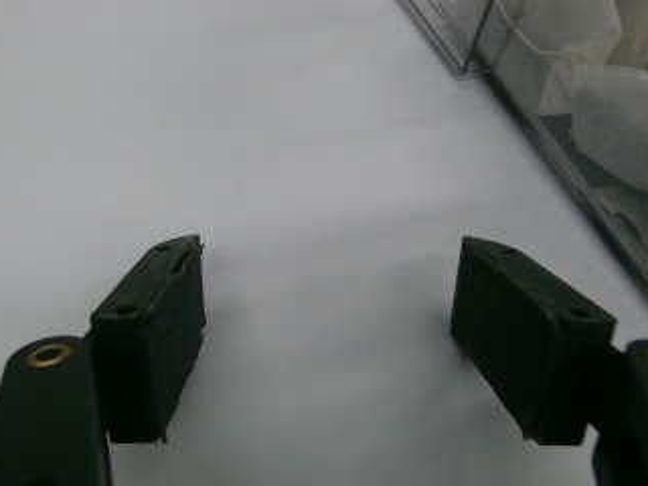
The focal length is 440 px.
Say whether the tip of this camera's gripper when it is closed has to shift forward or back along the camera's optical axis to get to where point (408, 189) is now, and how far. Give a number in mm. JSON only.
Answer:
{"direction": "forward", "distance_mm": 20}

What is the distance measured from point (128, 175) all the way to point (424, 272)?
92mm

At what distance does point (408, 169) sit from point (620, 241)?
0.059m

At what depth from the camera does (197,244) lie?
0.310 feet

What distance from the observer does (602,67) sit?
0.361ft

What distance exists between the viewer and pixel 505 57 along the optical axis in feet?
0.468

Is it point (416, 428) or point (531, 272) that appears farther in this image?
point (416, 428)

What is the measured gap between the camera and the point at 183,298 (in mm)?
83

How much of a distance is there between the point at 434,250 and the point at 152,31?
13.5 cm

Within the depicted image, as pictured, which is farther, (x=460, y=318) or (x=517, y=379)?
(x=460, y=318)

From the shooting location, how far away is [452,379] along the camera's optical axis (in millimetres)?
107

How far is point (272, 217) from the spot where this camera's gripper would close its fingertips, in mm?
24

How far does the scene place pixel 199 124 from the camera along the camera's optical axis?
0.467ft

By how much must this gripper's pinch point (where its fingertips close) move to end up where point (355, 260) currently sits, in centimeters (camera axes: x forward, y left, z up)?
(0.7, -0.8, 0.3)

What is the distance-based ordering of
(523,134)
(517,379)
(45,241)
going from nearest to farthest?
(517,379), (45,241), (523,134)

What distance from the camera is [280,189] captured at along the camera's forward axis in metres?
0.131

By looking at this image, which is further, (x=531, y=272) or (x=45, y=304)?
(x=45, y=304)

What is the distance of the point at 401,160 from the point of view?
0.455 ft

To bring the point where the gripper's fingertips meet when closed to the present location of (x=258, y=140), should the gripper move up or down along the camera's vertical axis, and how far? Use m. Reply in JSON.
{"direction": "up", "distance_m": 0.040}

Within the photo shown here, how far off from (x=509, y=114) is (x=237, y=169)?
9.1 centimetres

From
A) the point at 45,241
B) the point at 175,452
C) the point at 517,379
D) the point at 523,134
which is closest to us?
the point at 517,379

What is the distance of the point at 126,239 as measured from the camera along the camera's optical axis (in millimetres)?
120

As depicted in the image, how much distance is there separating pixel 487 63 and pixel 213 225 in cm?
10.7

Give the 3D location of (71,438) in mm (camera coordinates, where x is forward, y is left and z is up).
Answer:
(47, 28, -22)

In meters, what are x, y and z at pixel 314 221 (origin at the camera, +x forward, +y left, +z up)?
(0.126, 0.003, 0.006)

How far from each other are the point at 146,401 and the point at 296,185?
80 mm

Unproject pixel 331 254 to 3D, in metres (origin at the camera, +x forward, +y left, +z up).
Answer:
(0.121, -0.002, -0.003)
